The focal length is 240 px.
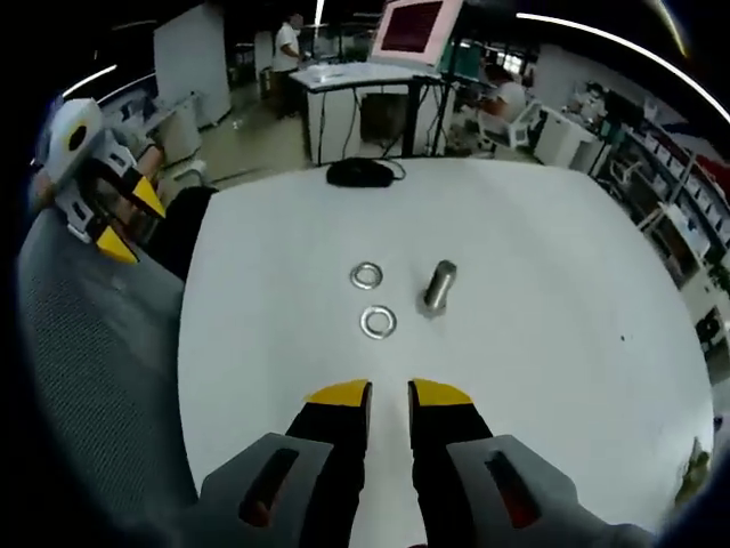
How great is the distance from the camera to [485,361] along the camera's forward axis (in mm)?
217

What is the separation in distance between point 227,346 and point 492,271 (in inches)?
12.79

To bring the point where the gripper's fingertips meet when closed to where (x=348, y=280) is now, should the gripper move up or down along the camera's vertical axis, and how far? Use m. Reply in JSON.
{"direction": "up", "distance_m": 0.047}

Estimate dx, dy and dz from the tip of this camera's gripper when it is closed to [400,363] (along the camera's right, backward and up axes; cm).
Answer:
(0.7, -8.6, -3.0)

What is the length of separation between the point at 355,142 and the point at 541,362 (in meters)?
2.014

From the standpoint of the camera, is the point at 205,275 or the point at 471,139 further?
the point at 471,139

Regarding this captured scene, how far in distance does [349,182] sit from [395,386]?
1.006ft

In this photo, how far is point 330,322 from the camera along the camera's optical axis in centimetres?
23.4

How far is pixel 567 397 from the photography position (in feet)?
0.611

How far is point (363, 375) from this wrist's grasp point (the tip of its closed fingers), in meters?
0.090

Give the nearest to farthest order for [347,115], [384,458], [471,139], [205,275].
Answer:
[384,458] → [205,275] → [347,115] → [471,139]

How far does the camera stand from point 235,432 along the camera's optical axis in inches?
6.08

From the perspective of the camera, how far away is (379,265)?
283 mm

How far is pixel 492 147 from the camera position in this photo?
83.97 inches

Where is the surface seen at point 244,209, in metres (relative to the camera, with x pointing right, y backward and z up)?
(-0.221, -0.335, 0.102)

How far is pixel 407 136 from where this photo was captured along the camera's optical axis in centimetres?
67.5

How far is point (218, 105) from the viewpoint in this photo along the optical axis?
259.6cm

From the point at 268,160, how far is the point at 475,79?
1.918 meters

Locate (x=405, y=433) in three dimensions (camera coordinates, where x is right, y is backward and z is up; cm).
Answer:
(2.0, -17.4, -13.8)

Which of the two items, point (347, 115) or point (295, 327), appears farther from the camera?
point (347, 115)

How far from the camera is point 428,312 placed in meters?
0.249

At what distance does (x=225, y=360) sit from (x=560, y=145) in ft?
12.581

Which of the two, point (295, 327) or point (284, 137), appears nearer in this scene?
point (295, 327)

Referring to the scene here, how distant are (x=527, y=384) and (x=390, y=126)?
7.149ft

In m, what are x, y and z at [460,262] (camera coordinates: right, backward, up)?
(0.100, -0.296, 0.013)

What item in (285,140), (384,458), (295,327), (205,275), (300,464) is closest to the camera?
(300,464)

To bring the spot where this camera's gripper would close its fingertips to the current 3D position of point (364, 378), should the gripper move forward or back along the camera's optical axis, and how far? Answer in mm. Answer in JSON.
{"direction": "forward", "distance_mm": 75}
